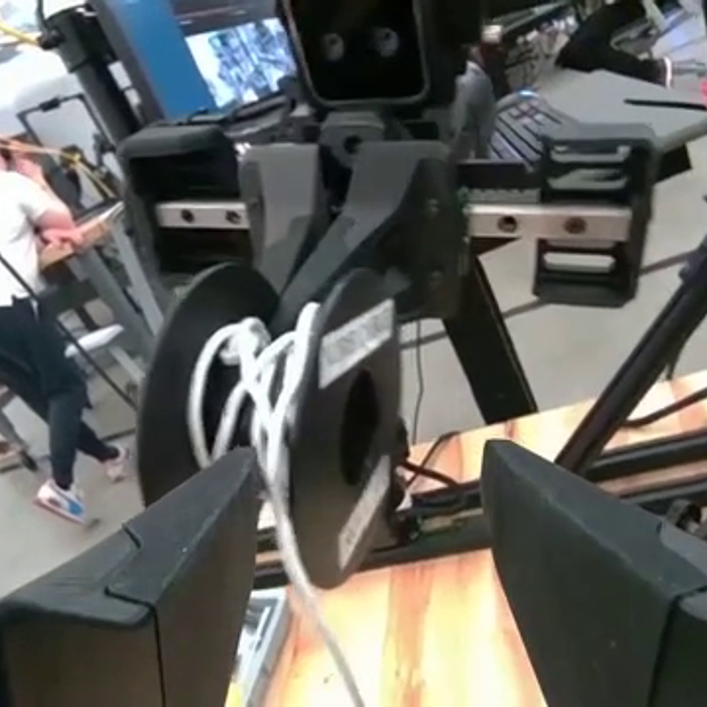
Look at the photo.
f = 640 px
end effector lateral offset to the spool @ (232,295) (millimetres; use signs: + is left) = 32
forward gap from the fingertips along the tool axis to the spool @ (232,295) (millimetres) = 51
